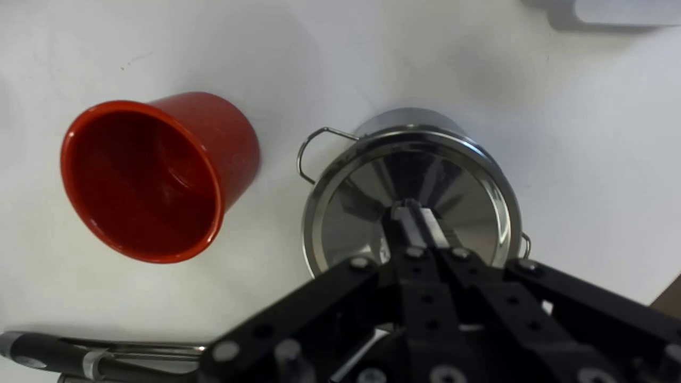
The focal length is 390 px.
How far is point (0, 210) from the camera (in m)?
0.331
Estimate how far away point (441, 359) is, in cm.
7.6
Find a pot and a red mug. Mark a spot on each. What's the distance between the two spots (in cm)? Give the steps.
Pot: at (409, 116), depth ≈ 24.4 cm
Red mug: at (155, 181), depth ≈ 27.3 cm
Gap across the image ≈ 17.7 cm
Depth gap = 27.3 − 24.4 = 2.9 cm
Total distance = √(gap across the image² + depth gap²) = √(17.7² + 2.9²) = 17.9 cm
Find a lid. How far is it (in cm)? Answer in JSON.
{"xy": [471, 213], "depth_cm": 18.1}
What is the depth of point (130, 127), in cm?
24.5
